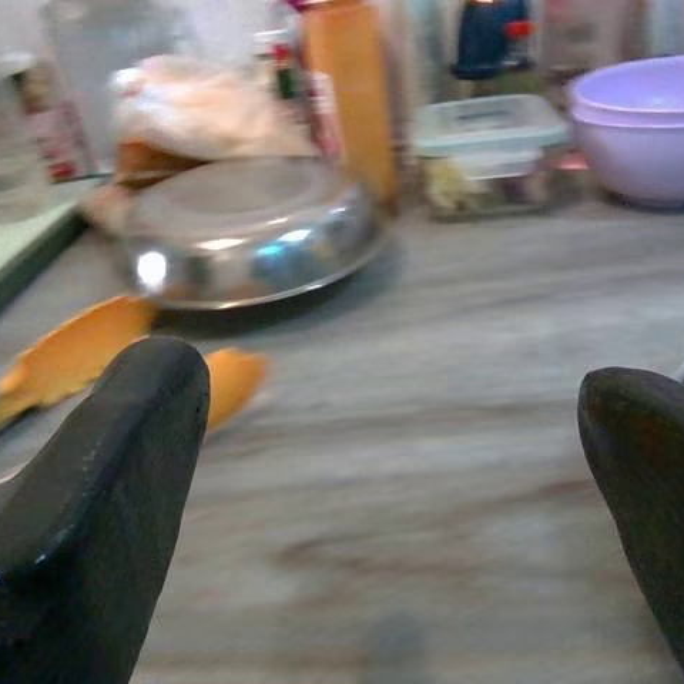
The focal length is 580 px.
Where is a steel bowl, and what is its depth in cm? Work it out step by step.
Location: (247, 231)
Edges: (122, 252), (374, 210)
Size in pixels = sqrt((374 - 122)^2 + (252 - 210)^2) = 255 px
Physical size: about 14.6 cm
Distance = focal length * physical size / size in pixels = 580 * 14.6 / 255 = 33.2 cm
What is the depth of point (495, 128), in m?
0.39
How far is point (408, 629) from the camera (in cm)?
15.8
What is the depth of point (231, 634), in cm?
16.3
